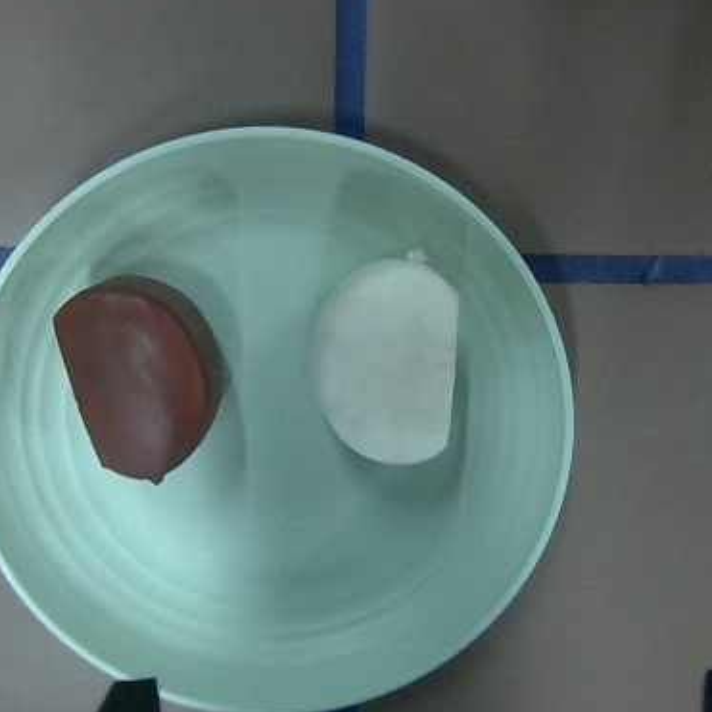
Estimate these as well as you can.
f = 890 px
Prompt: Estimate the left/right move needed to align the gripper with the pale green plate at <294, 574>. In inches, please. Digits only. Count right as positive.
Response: -1.4

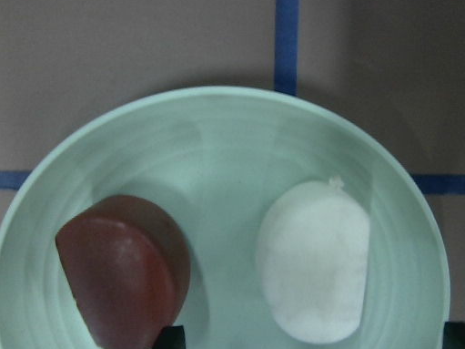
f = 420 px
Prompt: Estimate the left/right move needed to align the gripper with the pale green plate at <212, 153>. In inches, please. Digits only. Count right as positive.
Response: -1.6

